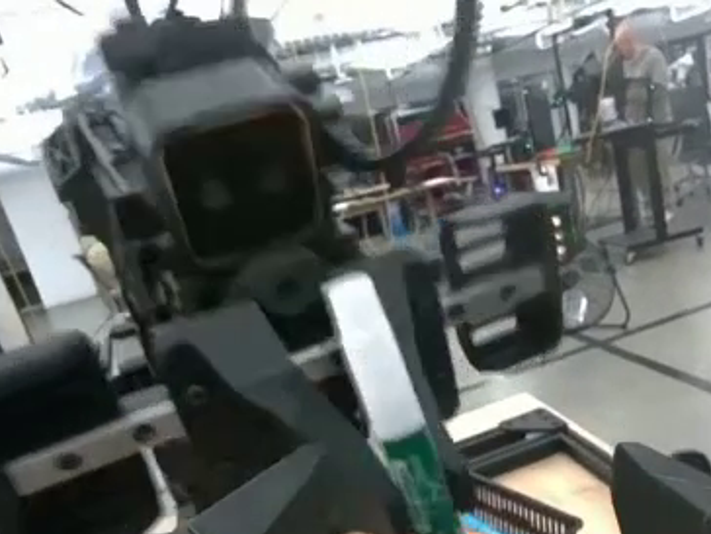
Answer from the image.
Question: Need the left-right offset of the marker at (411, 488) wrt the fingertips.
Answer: 1.0 centimetres left.

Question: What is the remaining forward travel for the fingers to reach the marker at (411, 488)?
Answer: 0.5 centimetres.

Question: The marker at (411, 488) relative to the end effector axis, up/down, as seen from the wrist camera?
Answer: 0.9 centimetres down.

